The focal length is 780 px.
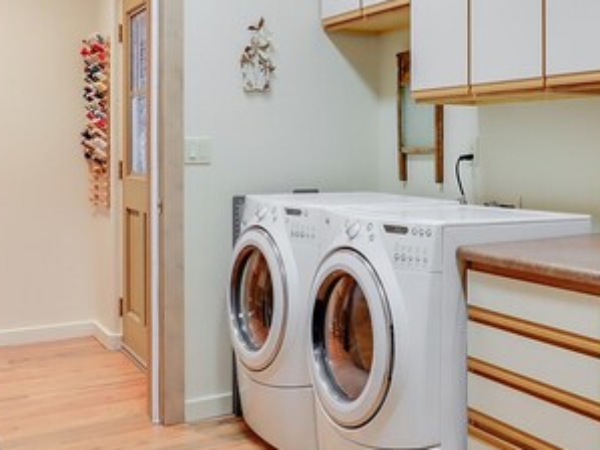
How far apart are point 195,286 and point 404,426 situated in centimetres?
145

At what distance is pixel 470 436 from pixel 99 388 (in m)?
2.27

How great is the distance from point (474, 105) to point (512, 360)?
1.29 meters

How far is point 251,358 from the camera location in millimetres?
3081

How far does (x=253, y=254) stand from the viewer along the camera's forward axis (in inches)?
124

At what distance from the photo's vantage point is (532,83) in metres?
2.28

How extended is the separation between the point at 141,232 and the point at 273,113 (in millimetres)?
1125

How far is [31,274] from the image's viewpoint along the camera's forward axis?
4.86 meters

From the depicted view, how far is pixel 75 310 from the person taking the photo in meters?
4.97

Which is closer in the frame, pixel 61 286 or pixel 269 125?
pixel 269 125

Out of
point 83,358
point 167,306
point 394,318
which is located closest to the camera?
point 394,318

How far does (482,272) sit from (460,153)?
1163 mm

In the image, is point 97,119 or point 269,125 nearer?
point 269,125

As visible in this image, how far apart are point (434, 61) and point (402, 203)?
1.77ft

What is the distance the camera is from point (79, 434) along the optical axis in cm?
335

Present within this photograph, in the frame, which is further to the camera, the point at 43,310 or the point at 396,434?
the point at 43,310

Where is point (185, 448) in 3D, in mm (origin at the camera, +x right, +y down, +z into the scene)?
(-420, 848, 3151)

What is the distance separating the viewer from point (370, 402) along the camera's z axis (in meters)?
2.30

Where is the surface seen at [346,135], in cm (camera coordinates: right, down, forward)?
(22, -42, 366)

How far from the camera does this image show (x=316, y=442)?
2827 mm

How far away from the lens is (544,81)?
2228mm

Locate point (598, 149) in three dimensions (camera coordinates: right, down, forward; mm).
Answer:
(994, -248, 2468)

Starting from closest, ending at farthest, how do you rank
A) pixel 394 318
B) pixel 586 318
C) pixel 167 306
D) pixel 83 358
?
pixel 586 318 → pixel 394 318 → pixel 167 306 → pixel 83 358
